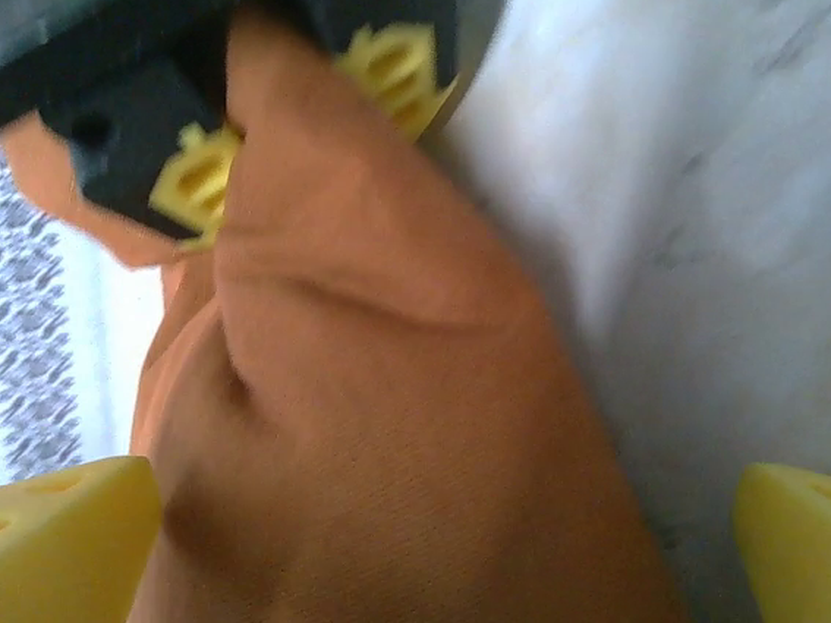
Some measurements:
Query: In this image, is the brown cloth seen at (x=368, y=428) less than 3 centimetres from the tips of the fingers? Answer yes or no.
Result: yes
